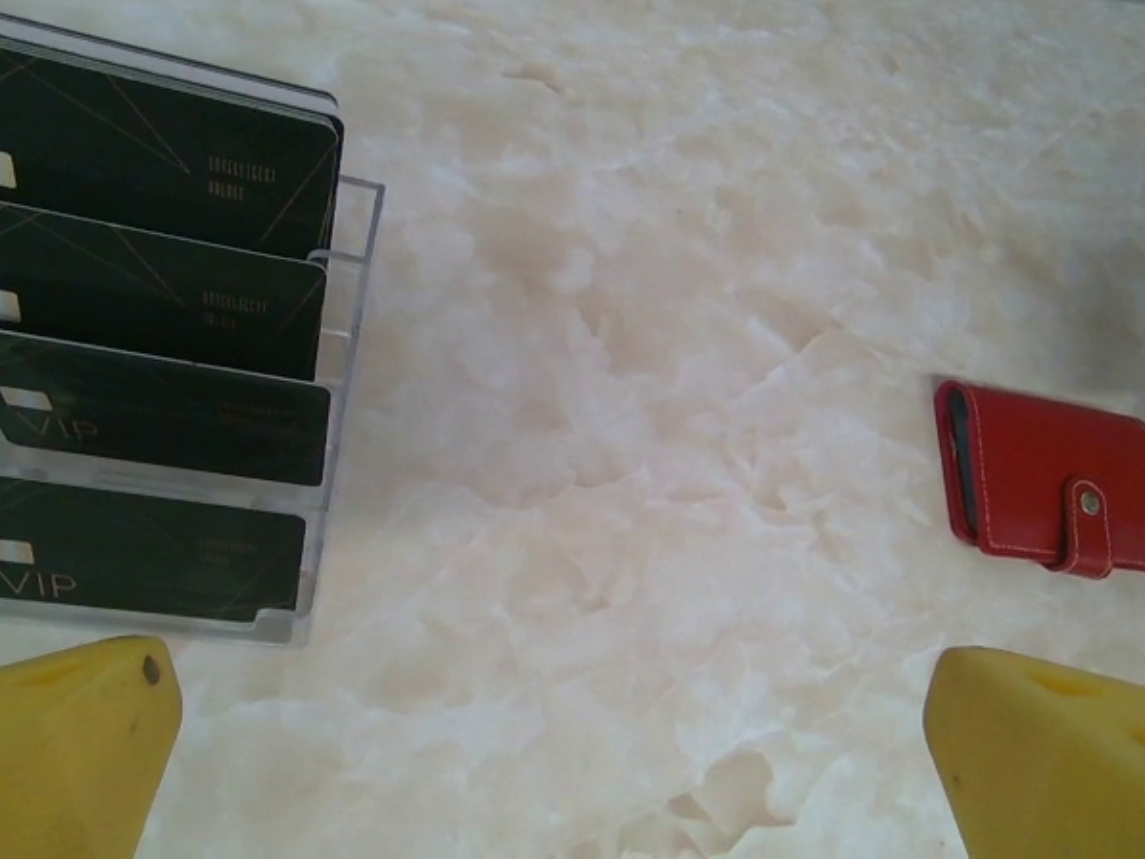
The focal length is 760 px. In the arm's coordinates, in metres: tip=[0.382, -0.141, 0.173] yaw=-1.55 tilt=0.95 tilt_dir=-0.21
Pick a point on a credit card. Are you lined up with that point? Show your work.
Credit card: pixel (45, 542)
Where the gripper would land, going straight down: (390, 732)
Error right in the image ≈ -0.097 m
Error up in the image ≈ 0.041 m
Image right, in the arm's axes = (cos(yaw), sin(yaw)) = (cos(-1.55), sin(-1.55)) = (0.021, -1.000)
Image up, in the arm's axes = (-sin(yaw), cos(yaw)) = (1.000, 0.021)
Move = error right × image right + error up × image up = -0.097 × (0.021, -1.000) + 0.041 × (1.000, 0.021) = (0.039, 0.098) m
New position = tip + move = (0.382, -0.141) + (0.039, 0.098) = (0.421, -0.043) m
Length of the move = √(0.039² + 0.098²) = 0.105 m
Lined up (within 0.02 m)? 0.105 ≥ 0.02, so no
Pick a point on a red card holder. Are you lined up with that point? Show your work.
Red card holder: pixel (1065, 494)
Where the gripper would land, going straight down: (390, 732)
Error right in the image ≈ 0.274 m
Error up in the image ≈ 0.098 m
Image right, in the arm's axes = (cos(yaw), sin(yaw)) = (cos(-1.55), sin(-1.55)) = (0.021, -1.000)
Image up, in the arm's axes = (-sin(yaw), cos(yaw)) = (1.000, 0.021)
Move = error right × image right + error up × image up = 0.274 × (0.021, -1.000) + 0.098 × (1.000, 0.021) = (0.104, -0.272) m
New position = tip + move = (0.382, -0.141) + (0.104, -0.272) = (0.486, -0.413) m
Length of the move = √(0.104² + (-0.272)²) = 0.291 m
Lined up (within 0.02 m)? 0.291 ≥ 0.02, so no
